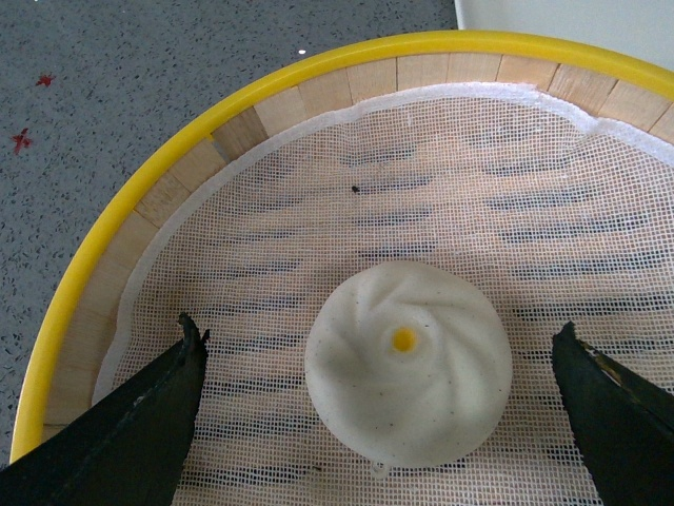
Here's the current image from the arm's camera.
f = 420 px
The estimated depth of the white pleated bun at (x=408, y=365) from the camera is 102 mm.
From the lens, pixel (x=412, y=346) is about 103 mm away.
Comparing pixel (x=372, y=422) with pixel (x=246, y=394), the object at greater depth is pixel (x=246, y=394).
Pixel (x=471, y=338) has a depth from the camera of 106 mm.
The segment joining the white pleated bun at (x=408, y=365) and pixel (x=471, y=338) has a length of 18 mm.
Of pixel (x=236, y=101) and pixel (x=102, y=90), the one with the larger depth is pixel (x=102, y=90).
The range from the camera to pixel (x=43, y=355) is 114 mm.
